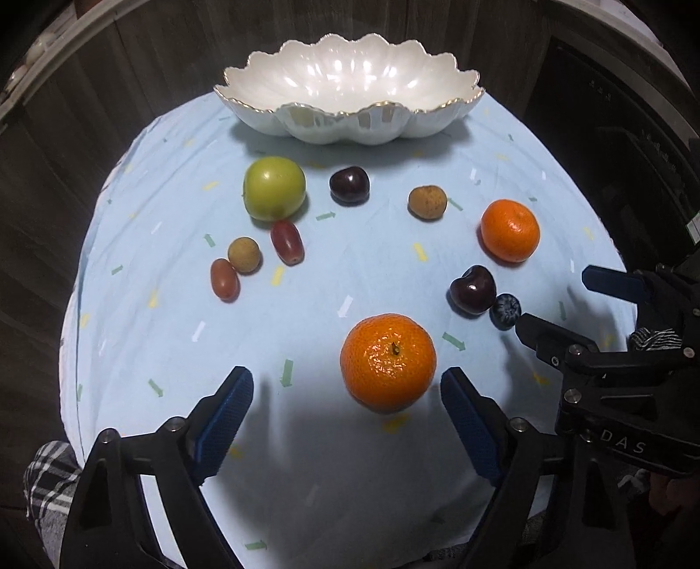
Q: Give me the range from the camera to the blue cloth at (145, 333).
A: The camera is 15.3cm from the blue cloth at (145, 333).
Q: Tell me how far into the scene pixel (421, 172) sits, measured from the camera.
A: Approximately 21.1cm.
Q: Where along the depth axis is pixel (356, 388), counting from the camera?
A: Close to 12.0cm.
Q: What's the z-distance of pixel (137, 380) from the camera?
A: The depth is 13.9cm.
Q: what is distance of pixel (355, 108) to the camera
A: Looks like 25.5cm.
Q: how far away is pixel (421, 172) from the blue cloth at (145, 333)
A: Just about 25.7cm.
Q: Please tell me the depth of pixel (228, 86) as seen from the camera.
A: I'd estimate 20.1cm.
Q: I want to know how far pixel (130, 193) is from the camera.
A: Around 21.3cm.
